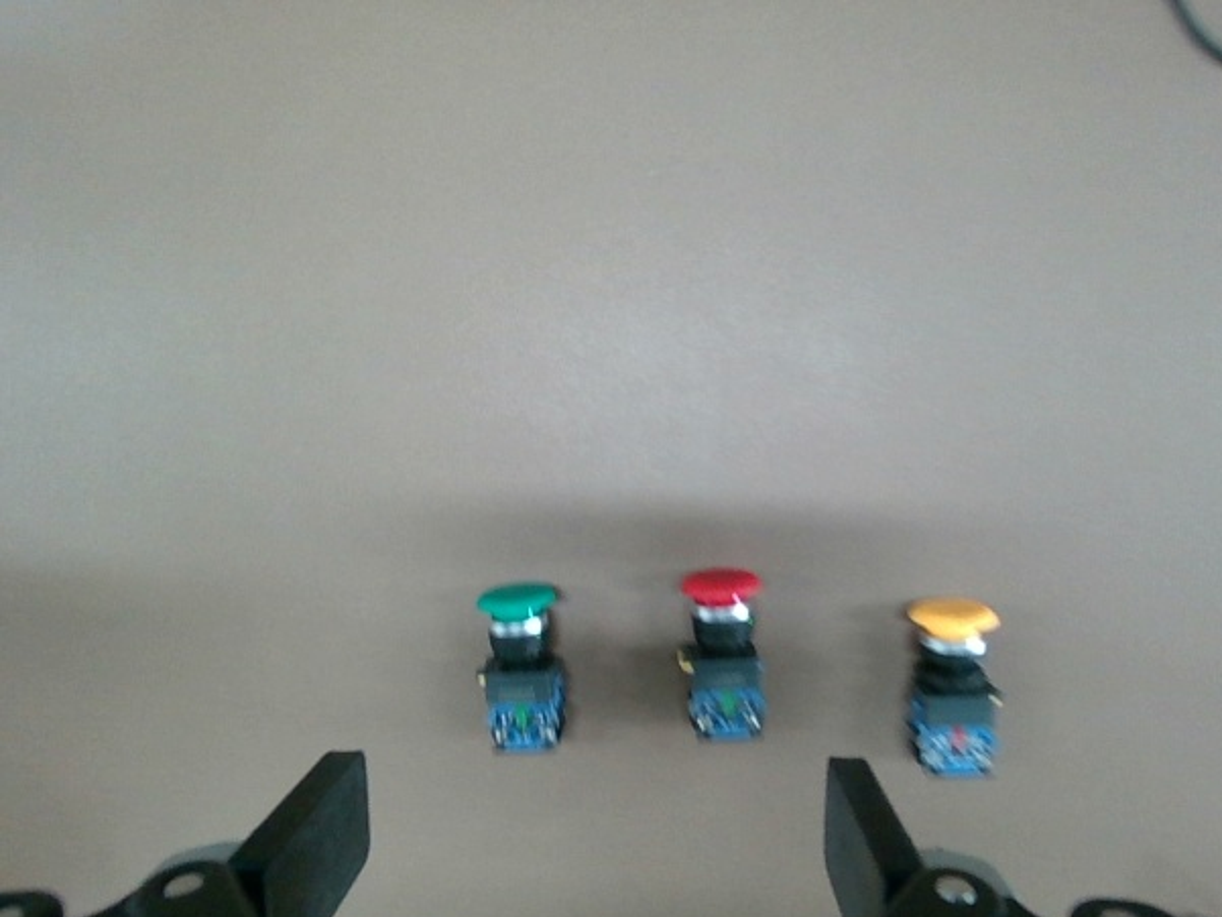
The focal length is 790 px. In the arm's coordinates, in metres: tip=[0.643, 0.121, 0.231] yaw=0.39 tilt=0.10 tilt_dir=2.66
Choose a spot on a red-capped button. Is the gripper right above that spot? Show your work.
Red-capped button: at (712, 588)
Where the gripper would land: (660, 590)
Offset right in the image ≈ 0.026 m
Offset up in the image ≈ 0.006 m
Image right, in the arm's axes = (cos(yaw), sin(yaw)) = (cos(0.39), sin(0.39)) = (0.925, 0.380)
Image up, in the arm's axes = (-sin(yaw), cos(yaw)) = (-0.380, 0.925)
Move = offset right × image right + offset up × image up = 0.026 × (0.925, 0.380) + 0.006 × (-0.380, 0.925) = (0.022, 0.015) m
Target = tip + move = (0.643, 0.121) + (0.022, 0.015) = (0.665, 0.136) m
Distance to move = √(0.022² + 0.015²) = 0.027 m
Lined up (within 0.02 m)? 0.027 ≥ 0.02, so no
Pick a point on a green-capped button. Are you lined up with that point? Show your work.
Green-capped button: at (517, 600)
Where the gripper would land: (660, 590)
Offset right in the image ≈ -0.067 m
Offset up in the image ≈ 0.000 m
Image right, in the arm's axes = (cos(yaw), sin(yaw)) = (cos(0.39), sin(0.39)) = (0.925, 0.380)
Image up, in the arm's axes = (-sin(yaw), cos(yaw)) = (-0.380, 0.925)
Move = offset right × image right + offset up × image up = -0.067 × (0.925, 0.380) + 0.000 × (-0.380, 0.925) = (-0.062, -0.025) m
Target = tip + move = (0.643, 0.121) + (-0.062, -0.025) = (0.581, 0.096) m
Distance to move = √((-0.062)² + (-0.025)²) = 0.067 m
Lined up (within 0.02 m)? 0.067 ≥ 0.02, so no
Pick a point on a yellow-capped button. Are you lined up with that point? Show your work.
Yellow-capped button: at (950, 619)
Where the gripper would land: (660, 590)
Offset right in the image ≈ 0.138 m
Offset up in the image ≈ -0.009 m
Image right, in the arm's axes = (cos(yaw), sin(yaw)) = (cos(0.39), sin(0.39)) = (0.925, 0.380)
Image up, in the arm's axes = (-sin(yaw), cos(yaw)) = (-0.380, 0.925)
Move = offset right × image right + offset up × image up = 0.138 × (0.925, 0.380) + (-0.009) × (-0.380, 0.925) = (0.131, 0.044) m
Target = tip + move = (0.643, 0.121) + (0.131, 0.044) = (0.774, 0.165) m
Distance to move = √(0.131² + 0.044²) = 0.138 m
Lined up (within 0.02 m)? 0.138 ≥ 0.02, so no
